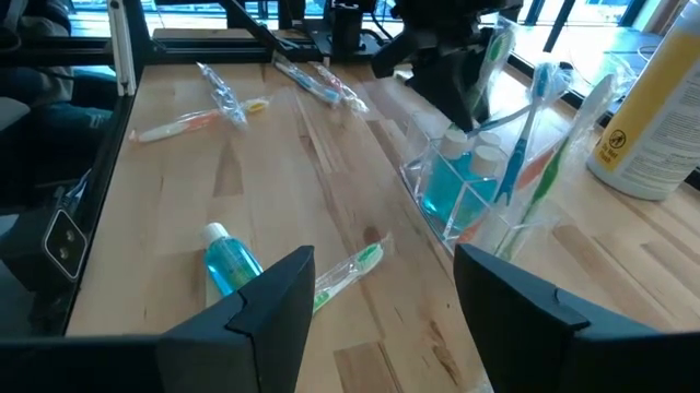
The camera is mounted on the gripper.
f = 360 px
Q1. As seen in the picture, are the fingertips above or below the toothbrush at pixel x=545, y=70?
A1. below

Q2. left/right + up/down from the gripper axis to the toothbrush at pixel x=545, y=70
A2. right 0.143 metres, up 0.051 metres

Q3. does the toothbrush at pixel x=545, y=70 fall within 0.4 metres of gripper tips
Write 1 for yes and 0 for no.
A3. 1

